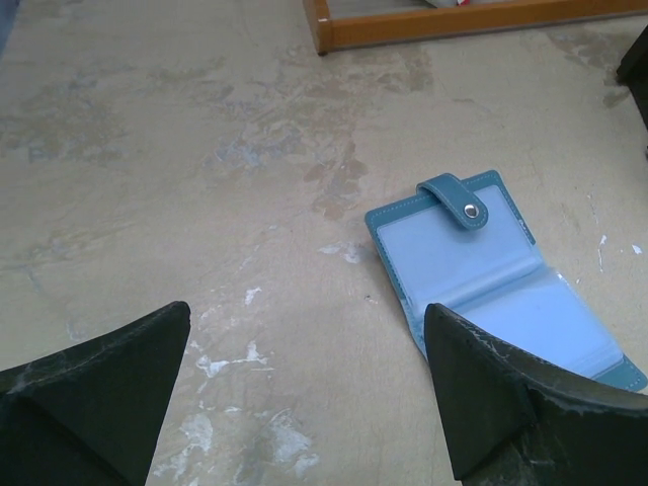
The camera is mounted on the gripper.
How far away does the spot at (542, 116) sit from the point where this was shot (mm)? 329 millimeters.
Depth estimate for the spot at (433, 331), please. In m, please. 0.137 meters.
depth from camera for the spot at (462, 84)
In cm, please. 34.7 centimeters.
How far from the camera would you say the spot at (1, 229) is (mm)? 275 millimeters.
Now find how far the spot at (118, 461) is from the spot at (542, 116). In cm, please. 36.6 centimeters.
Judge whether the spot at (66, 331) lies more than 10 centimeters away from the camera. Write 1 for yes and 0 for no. 1
